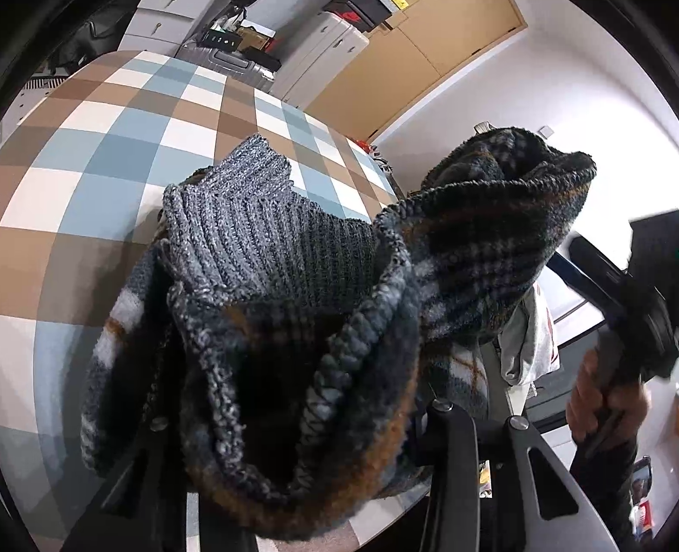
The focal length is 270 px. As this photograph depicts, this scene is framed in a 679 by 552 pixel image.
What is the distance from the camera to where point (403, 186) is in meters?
1.883

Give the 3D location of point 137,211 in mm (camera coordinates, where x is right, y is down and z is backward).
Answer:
(-151, -51, -153)

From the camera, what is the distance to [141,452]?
0.167 ft

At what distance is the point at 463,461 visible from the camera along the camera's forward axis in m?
0.052

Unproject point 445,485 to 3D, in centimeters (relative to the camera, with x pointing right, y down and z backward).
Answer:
(2.6, 4.9, -4.5)

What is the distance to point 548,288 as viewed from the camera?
1.205 meters

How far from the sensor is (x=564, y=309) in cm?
112.6

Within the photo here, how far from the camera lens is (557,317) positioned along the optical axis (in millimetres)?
1151

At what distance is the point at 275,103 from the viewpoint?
433 mm

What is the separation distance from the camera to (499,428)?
0.073 meters

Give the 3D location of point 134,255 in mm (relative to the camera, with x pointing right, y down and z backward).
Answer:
(-137, -16, -140)

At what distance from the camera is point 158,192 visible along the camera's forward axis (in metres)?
0.175
